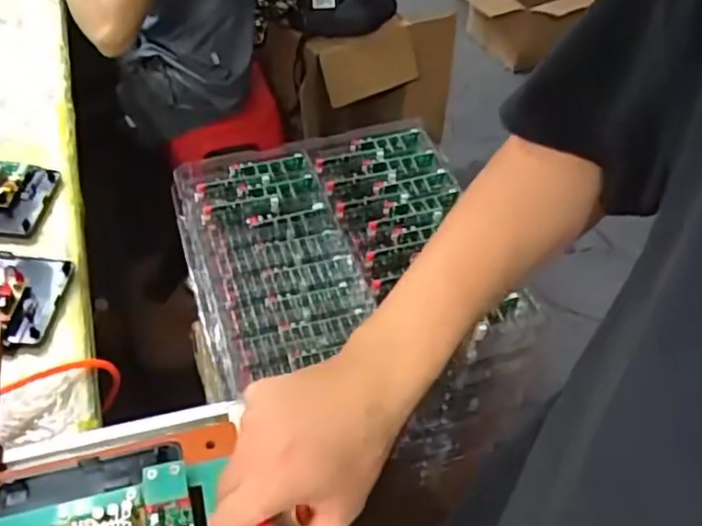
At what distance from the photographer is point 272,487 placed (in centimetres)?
38.9

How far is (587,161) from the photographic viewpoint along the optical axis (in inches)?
16.98

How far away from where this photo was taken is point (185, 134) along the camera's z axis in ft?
4.812

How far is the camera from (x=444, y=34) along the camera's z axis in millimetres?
1585

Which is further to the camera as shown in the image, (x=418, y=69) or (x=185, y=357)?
(x=418, y=69)

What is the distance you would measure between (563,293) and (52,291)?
23.53 inches

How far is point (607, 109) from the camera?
1.243 ft

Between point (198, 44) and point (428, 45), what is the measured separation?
0.534 metres

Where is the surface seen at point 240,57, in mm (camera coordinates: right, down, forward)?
(-234, -436, 1416)

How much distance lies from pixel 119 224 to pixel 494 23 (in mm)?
1426

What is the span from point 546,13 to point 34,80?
63.21 inches

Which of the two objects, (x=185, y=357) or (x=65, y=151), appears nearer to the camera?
(x=65, y=151)

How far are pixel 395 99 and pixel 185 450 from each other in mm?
1265

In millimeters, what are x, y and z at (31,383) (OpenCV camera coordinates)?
(-346, 130, 712)

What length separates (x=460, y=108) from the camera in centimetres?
210.6

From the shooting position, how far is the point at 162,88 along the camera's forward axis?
4.662ft

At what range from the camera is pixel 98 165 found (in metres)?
1.323

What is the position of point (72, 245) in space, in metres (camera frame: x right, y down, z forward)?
(-0.351, -0.021, 0.829)

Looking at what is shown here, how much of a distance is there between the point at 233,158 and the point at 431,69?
32.37 inches

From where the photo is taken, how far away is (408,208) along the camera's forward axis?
0.885 m

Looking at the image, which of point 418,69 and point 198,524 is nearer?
point 198,524

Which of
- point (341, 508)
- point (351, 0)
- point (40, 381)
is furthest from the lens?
point (351, 0)

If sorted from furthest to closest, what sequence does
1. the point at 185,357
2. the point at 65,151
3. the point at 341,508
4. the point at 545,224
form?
the point at 185,357, the point at 65,151, the point at 545,224, the point at 341,508
